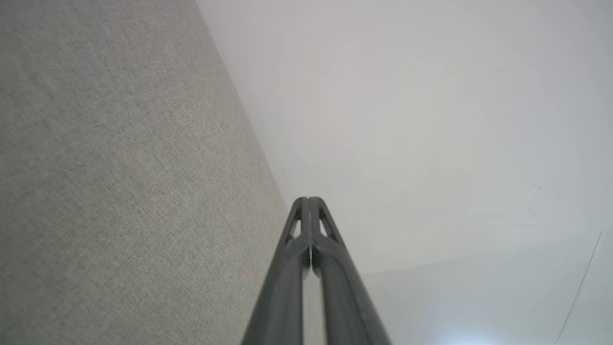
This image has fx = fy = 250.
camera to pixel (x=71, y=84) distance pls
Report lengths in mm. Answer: ~157 millimetres
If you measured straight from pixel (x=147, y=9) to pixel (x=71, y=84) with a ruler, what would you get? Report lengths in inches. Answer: ~5.4 inches
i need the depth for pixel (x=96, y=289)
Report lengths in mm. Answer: ~147 millimetres
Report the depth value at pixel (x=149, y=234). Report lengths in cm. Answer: ~18.6 centimetres
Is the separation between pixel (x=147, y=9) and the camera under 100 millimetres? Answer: No
